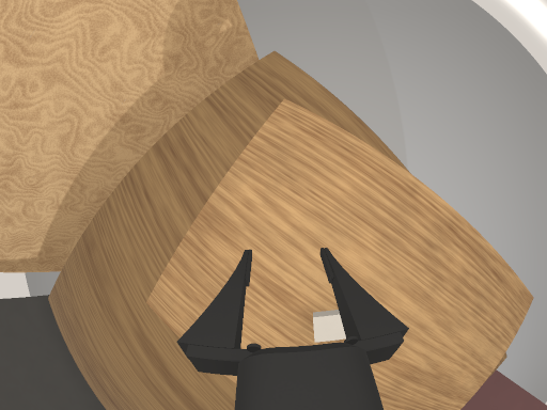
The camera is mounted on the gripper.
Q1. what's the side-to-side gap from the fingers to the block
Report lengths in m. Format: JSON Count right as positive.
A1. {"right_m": 0.06}

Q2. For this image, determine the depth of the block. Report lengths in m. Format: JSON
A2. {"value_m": 0.23}

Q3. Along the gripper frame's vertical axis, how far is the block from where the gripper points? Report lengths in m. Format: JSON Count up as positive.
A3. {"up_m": -0.14}

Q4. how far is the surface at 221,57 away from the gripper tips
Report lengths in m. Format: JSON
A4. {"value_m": 0.44}

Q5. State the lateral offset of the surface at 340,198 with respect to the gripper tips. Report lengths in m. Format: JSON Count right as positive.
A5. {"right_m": 0.08}

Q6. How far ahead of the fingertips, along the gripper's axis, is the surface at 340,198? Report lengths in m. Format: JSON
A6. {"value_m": 0.12}

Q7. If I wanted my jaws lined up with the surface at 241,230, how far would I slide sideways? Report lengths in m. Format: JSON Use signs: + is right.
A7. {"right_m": -0.05}

